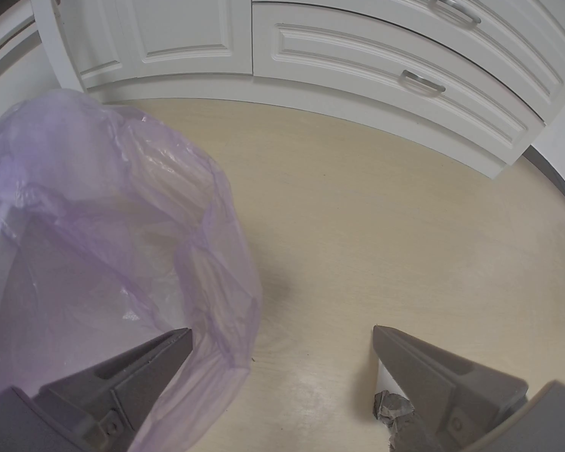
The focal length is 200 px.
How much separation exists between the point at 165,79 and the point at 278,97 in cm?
36.5

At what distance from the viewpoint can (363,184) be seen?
367 mm

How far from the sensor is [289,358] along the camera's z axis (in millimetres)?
211

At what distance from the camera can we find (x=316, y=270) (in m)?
0.273

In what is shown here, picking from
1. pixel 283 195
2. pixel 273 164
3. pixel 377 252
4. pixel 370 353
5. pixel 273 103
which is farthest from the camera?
pixel 273 103

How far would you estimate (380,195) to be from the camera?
355 mm

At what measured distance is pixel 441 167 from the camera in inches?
16.99

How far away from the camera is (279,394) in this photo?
188mm

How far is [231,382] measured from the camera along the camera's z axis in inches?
7.59

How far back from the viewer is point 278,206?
0.325 meters

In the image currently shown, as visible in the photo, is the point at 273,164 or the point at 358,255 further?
the point at 273,164

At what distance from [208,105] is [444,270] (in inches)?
27.11

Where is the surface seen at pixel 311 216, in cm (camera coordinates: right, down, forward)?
(4.7, -1.5, 31.8)

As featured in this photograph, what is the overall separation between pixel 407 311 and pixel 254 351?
0.733 ft

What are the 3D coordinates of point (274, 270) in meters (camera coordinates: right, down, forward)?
(-0.011, 0.062, 0.270)

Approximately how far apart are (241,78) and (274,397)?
0.655 metres

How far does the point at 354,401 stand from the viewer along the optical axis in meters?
0.183

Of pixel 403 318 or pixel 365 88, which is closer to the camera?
pixel 403 318

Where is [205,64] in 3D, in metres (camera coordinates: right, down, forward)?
(-0.202, -0.430, 0.413)

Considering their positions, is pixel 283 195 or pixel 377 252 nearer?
pixel 377 252

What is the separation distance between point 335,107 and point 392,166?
0.704 feet

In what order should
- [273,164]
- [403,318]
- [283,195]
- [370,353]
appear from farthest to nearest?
[273,164] > [283,195] > [403,318] > [370,353]

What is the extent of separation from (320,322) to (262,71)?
21.58 inches
